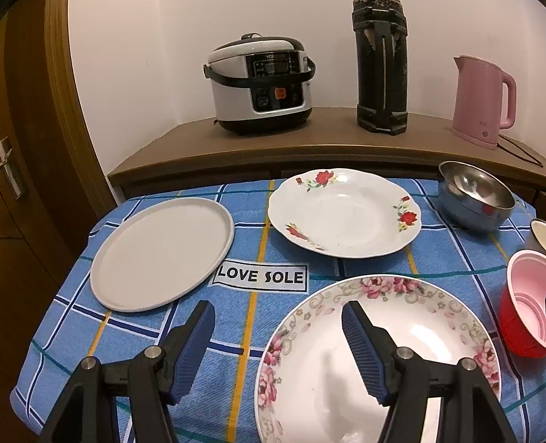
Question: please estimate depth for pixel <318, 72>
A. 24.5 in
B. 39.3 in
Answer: A

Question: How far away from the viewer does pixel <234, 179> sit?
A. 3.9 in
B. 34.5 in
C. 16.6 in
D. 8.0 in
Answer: C

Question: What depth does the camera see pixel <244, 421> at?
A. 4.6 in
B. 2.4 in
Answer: A

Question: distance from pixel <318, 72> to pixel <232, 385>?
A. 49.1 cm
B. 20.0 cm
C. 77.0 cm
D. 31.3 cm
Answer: C

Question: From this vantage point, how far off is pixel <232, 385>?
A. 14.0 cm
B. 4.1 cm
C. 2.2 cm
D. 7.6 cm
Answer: A

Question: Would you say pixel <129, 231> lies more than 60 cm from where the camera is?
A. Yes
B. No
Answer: B

